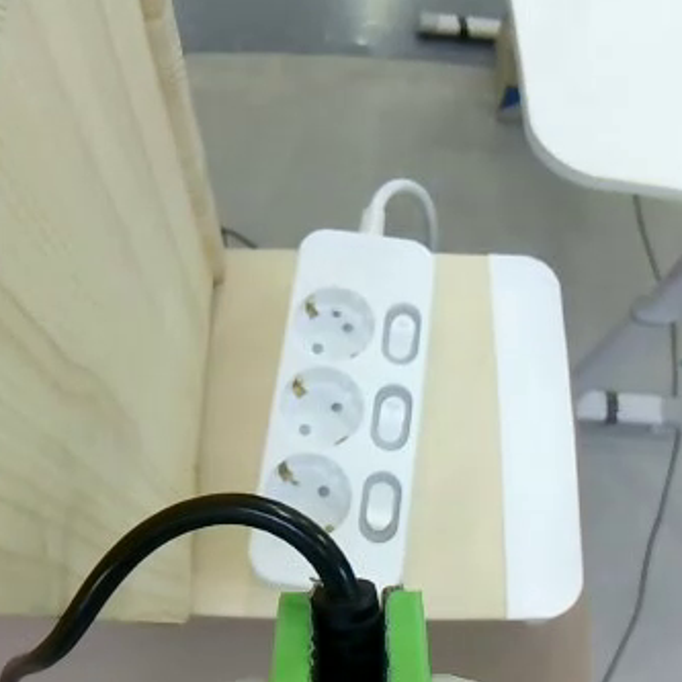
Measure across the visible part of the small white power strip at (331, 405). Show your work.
True size ≈ 7.0 cm
Edges: (273, 399), (421, 415)
Size in the image = √((421 − 273)² + (415 − 399)²) = 149 px
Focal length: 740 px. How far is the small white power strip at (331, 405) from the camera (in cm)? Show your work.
Distance = focal length × true size ÷ size in the image = 740 × 7.0 ÷ 149 = 34.8 cm
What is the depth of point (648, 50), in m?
0.542
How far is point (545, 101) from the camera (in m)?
0.516
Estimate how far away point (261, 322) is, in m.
0.395
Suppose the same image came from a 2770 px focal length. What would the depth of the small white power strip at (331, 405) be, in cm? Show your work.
Distance = focal length × true size ÷ size in the image = 2770 × 7.0 ÷ 149 = 130.1 cm
